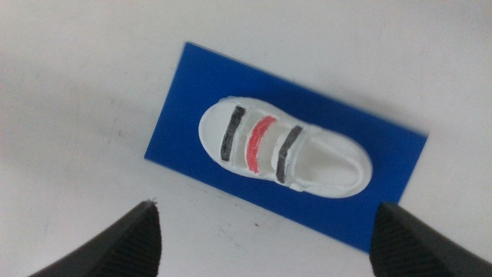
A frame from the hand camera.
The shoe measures 4.5 centimeters across.
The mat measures 9.4 centimeters across.
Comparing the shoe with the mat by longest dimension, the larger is the mat.
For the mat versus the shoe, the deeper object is the mat.
